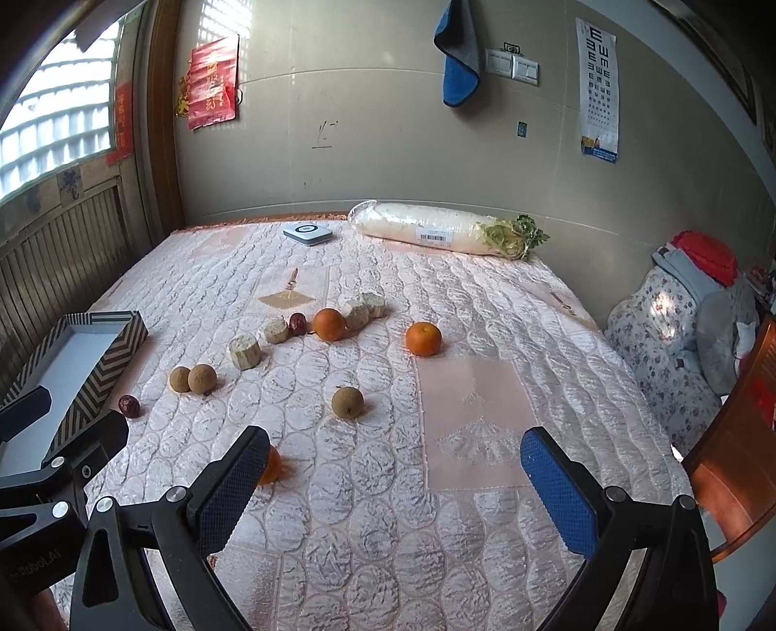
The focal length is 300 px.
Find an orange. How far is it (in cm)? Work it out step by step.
Pixel: (421, 338)
Endpoints: (405, 339), (441, 339)
Size in the image = 441 − 405 = 36 px
Physical size ≈ 3.4 cm
Depth = focal length × physical size / size in the image = 300 × 3.4 / 36 = 28.3 cm
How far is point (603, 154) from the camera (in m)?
0.645
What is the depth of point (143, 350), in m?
0.265
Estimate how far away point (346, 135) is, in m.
0.643
